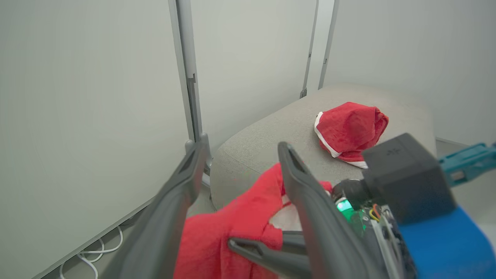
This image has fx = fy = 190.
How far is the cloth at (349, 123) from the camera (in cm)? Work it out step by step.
Physical size ≈ 13.5 cm
Endpoints: (334, 157), (359, 104)
Size in pixels = sqrt((359 - 334)^2 + (157 - 104)^2) = 59 px
Depth = focal length * physical size / size in pixels = 190 * 13.5 / 59 = 43.5 cm
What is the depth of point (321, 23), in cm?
132.4
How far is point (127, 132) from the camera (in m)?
0.58
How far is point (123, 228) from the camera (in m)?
0.69
